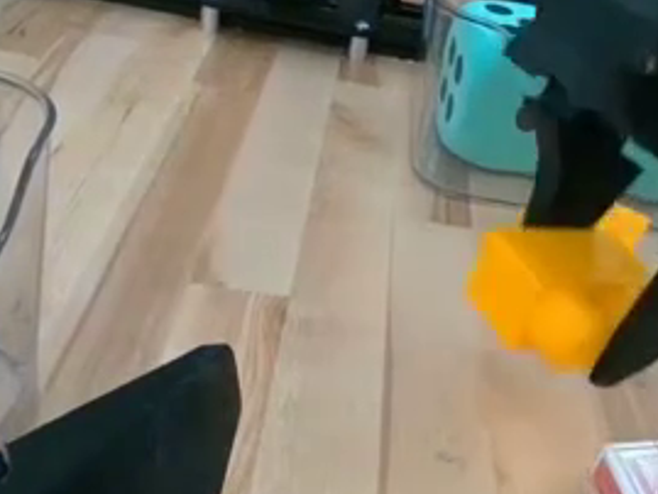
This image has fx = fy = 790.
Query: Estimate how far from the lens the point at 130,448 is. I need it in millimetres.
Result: 82 mm
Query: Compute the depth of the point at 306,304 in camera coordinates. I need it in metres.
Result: 0.361 m
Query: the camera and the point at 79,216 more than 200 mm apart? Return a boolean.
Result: true
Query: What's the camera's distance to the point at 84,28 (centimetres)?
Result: 56.2 cm
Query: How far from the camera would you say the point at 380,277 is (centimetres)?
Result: 38.3 cm
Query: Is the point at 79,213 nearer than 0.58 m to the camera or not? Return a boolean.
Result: true
